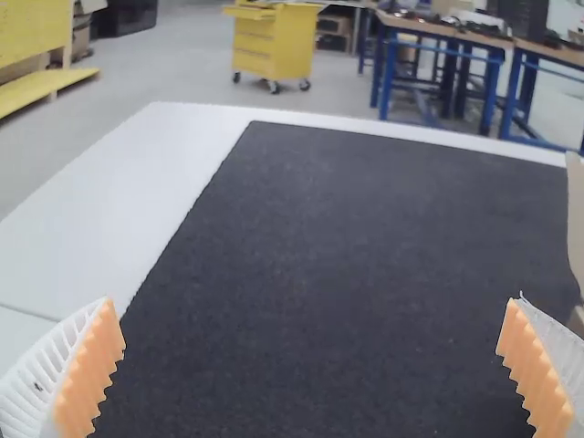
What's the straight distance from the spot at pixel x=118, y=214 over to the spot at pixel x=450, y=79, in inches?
~155 inches

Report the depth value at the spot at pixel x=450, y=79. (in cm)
~404 centimeters

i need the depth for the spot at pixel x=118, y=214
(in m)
~0.59 meters

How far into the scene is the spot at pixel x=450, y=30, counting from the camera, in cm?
~272 centimeters

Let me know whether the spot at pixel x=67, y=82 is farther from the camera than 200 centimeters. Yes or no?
yes

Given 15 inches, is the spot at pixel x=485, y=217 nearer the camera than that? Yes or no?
no

